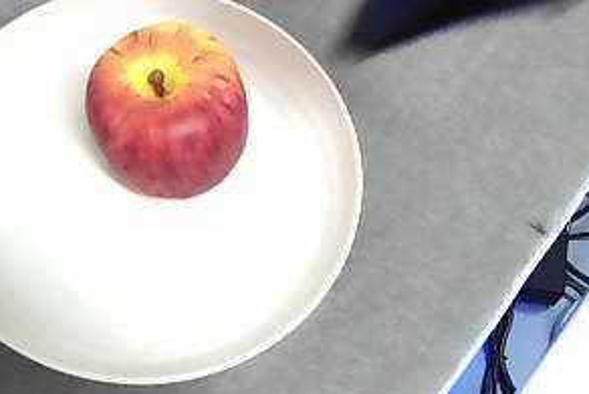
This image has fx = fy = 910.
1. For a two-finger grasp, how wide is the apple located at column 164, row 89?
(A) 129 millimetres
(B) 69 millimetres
(B) 69 millimetres
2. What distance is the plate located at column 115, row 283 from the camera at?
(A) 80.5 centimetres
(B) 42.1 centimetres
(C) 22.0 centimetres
(B) 42.1 centimetres
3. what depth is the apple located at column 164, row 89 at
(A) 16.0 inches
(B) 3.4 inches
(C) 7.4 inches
(A) 16.0 inches
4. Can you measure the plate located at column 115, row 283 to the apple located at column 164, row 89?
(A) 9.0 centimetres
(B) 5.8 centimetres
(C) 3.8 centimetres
(A) 9.0 centimetres
